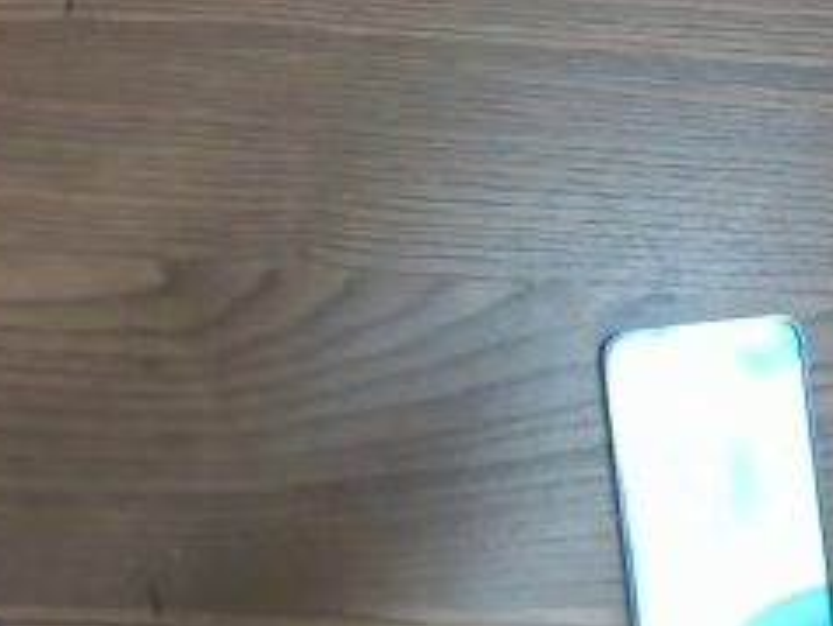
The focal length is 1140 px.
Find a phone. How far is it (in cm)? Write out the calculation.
Location: (712, 400)
Edges: (626, 551), (824, 529)
Size in the image = sqrt((824 - 626)^2 + (551 - 529)^2) = 199 px
Physical size ≈ 7.4 cm
Distance from the camera = focal length * physical size / size in the image = 1140 * 7.4 / 199 = 42.4 cm
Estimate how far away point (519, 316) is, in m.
0.423
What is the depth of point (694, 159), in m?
0.437
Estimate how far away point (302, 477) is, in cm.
40.8
